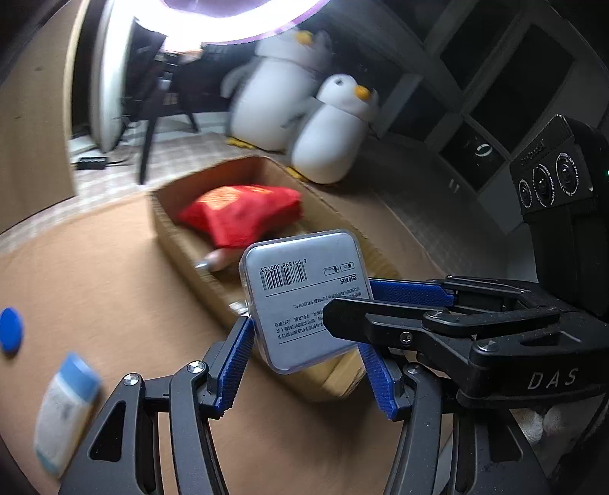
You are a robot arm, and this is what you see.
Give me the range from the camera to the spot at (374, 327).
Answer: Roughly 8.4 centimetres.
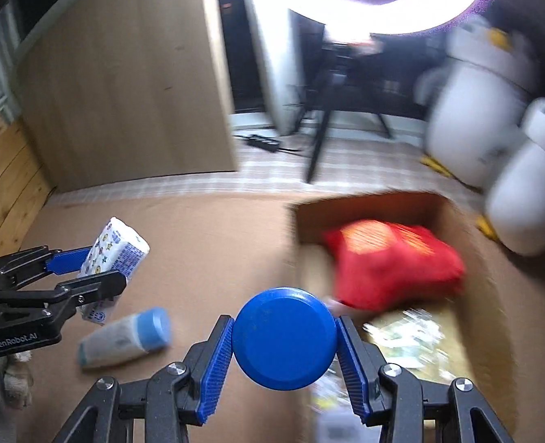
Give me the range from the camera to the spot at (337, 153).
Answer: Roughly 38.3 centimetres.
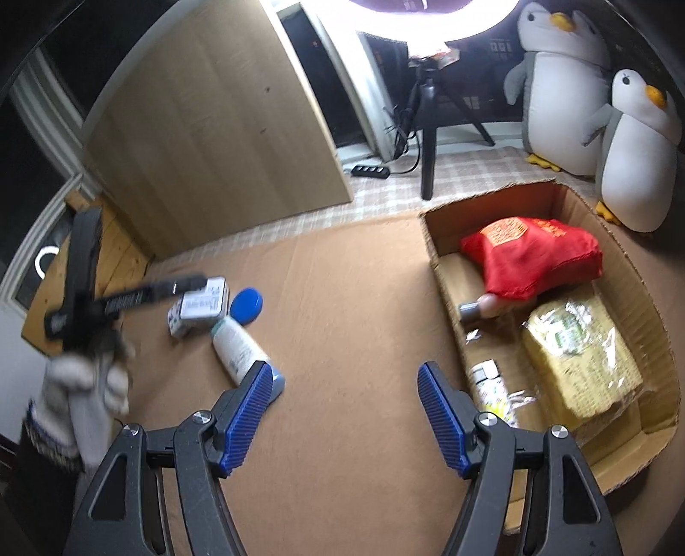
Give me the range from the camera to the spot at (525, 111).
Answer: Roughly 25.0 centimetres.
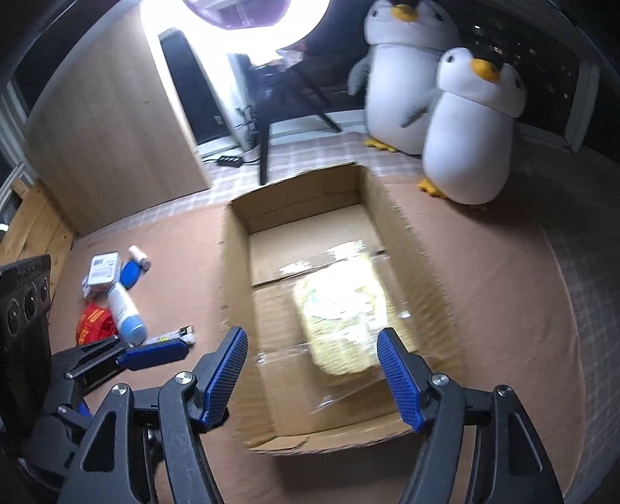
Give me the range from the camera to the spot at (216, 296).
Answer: Roughly 28.0 centimetres.
